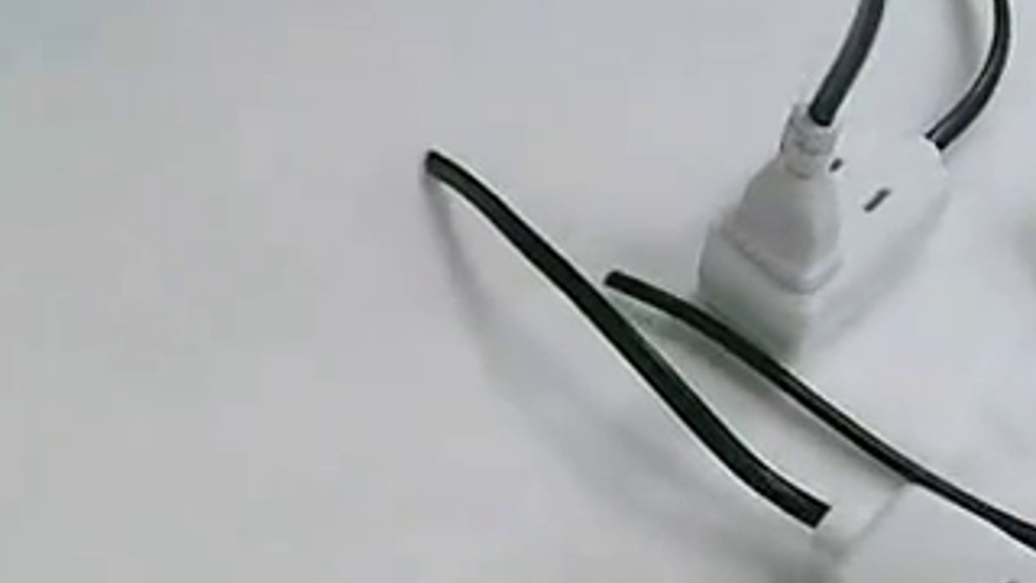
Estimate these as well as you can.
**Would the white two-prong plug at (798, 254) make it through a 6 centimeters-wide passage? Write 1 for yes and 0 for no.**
1

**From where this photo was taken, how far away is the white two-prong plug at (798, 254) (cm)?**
26.5

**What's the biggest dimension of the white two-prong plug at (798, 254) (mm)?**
45

